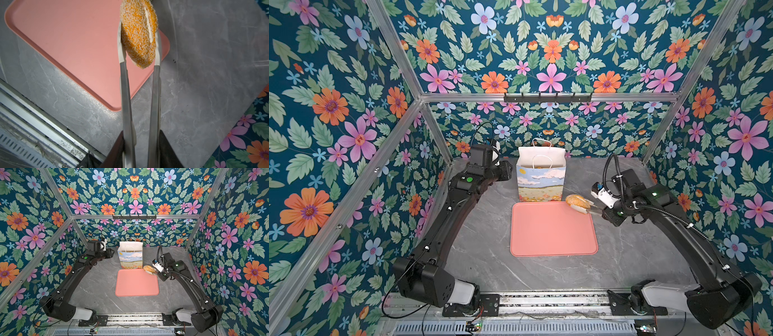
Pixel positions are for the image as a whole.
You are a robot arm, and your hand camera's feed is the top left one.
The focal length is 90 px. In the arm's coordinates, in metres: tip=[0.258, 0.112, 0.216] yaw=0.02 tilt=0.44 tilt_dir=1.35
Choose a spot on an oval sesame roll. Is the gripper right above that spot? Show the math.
Oval sesame roll: pixel (138, 33)
Where the gripper would land: (132, 95)
Gap right in the picture ~ 0.001 m
Gap up in the picture ~ 0.105 m
Picture right, in the arm's axes = (cos(yaw), sin(yaw)) = (cos(0.02), sin(0.02)) = (1.000, 0.020)
Picture up, in the arm's axes = (-sin(yaw), cos(yaw)) = (-0.020, 1.000)
Move = gap right * picture right + gap up * picture up = 0.001 * (1.000, 0.020) + 0.105 * (-0.020, 1.000) = (-0.001, 0.105) m
Goal = tip + move = (0.258, 0.112) + (-0.001, 0.105) = (0.257, 0.217) m
Length of the move = sqrt((-0.001)**2 + 0.105**2) = 0.105 m
Lined up (within 0.02 m)? 0.105 >= 0.02, so no
